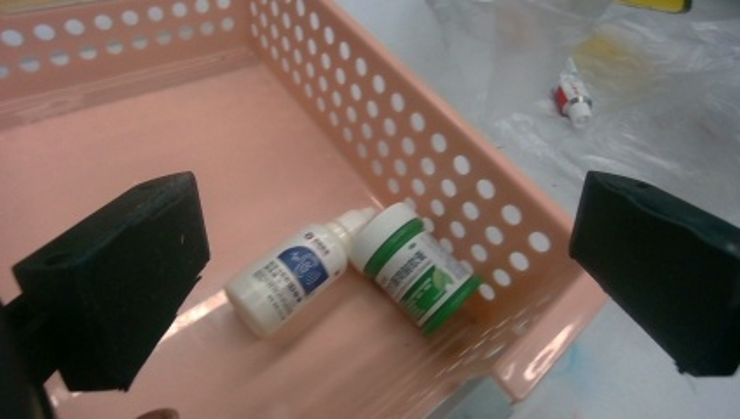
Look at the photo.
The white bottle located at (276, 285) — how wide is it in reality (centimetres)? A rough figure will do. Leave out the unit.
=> 3
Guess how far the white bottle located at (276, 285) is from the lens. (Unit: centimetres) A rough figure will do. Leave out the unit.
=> 17
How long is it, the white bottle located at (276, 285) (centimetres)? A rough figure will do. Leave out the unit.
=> 8
